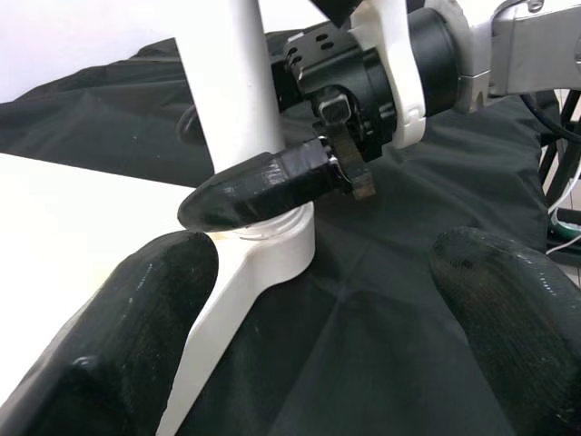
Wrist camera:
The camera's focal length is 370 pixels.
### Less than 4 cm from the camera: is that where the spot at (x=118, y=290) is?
No

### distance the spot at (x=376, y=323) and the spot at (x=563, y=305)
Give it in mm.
About 139 mm

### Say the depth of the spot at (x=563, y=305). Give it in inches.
About 2.4 in

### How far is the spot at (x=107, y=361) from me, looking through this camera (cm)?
About 5.6 cm

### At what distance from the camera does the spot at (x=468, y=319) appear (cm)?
About 8.4 cm

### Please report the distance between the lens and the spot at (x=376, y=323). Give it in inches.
About 7.7 in

